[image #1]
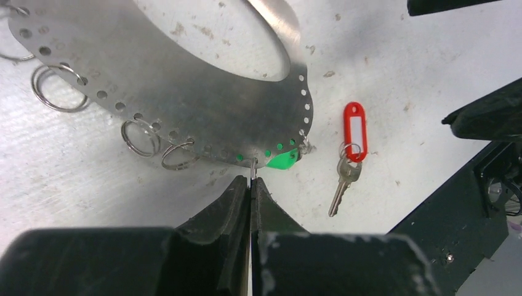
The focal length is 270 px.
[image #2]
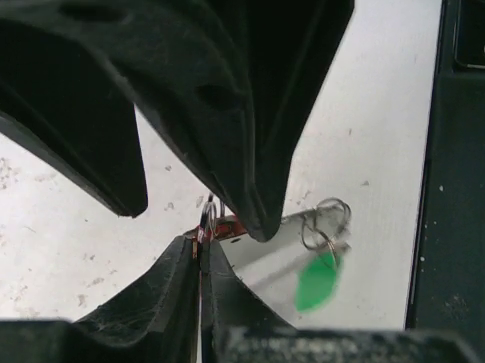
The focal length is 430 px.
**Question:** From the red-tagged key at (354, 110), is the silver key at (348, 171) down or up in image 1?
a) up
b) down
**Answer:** b) down

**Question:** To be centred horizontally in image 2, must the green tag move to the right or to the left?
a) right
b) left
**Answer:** b) left

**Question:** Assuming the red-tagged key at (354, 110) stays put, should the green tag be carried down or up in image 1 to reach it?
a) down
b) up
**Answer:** b) up

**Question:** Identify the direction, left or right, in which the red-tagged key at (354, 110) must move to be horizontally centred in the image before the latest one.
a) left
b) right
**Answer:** a) left

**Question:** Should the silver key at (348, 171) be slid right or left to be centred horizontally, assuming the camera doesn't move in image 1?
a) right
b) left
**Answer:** b) left

